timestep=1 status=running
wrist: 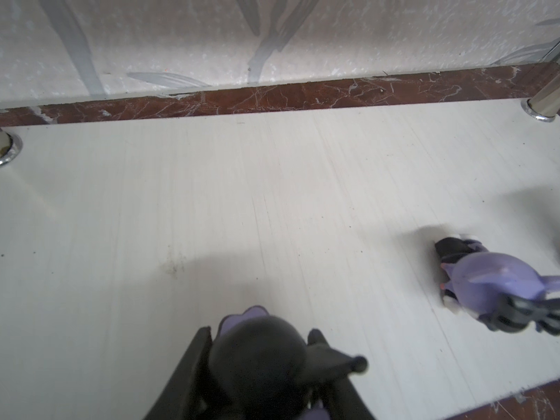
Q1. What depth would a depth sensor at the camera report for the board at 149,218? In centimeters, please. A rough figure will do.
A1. 14 centimeters

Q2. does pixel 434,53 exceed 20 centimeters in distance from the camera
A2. Yes

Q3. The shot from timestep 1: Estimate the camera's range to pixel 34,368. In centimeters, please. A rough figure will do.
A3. 10 centimeters

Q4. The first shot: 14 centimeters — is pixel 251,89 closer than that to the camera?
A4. No

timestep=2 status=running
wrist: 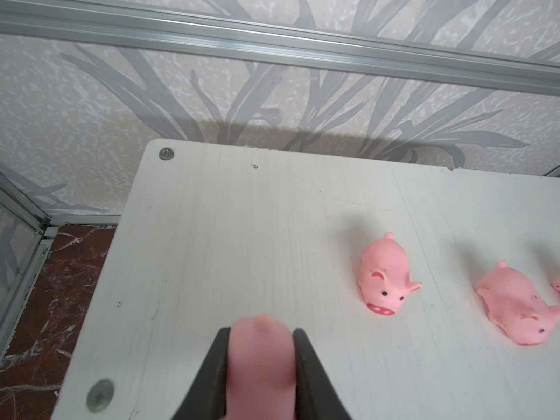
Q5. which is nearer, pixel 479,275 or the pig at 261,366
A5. The pig at 261,366

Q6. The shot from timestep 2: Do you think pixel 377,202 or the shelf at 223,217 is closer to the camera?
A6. The shelf at 223,217

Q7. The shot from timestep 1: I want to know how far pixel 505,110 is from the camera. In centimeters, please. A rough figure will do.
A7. 24 centimeters

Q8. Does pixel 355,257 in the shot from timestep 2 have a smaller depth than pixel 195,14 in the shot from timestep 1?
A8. Yes

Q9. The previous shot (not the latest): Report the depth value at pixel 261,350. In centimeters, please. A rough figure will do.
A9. 7 centimeters

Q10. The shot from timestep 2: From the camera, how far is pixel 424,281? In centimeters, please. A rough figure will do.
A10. 19 centimeters

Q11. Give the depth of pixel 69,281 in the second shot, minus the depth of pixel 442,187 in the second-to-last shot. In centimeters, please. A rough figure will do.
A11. 26 centimeters

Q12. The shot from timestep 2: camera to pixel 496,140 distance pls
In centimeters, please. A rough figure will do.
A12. 51 centimeters

